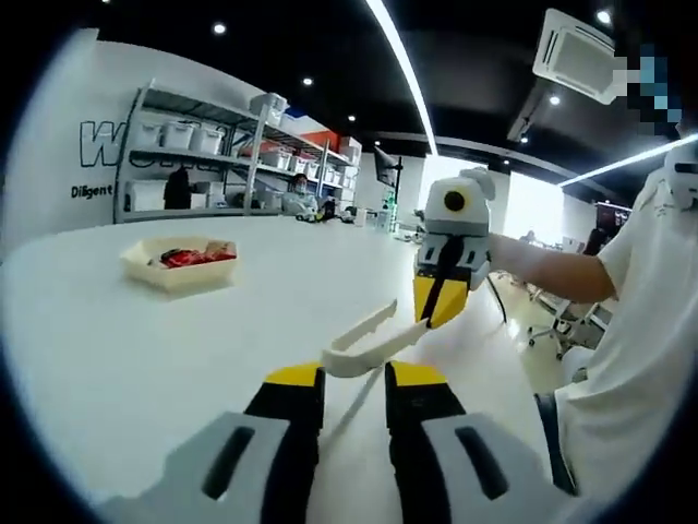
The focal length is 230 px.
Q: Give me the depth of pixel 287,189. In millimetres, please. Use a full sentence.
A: Pixel 287,189 is at a depth of 3314 millimetres.
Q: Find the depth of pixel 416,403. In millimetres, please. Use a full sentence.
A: Seen from the camera, pixel 416,403 lies at a depth of 67 millimetres.
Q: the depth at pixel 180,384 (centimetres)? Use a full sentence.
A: Pixel 180,384 lies at roughly 10.7 centimetres from the camera.
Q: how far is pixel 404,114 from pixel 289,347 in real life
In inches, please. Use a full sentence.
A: Pixel 404,114 lies at a distance from pixel 289,347 of about 176.5 inches.
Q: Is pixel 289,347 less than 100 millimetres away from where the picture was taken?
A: no
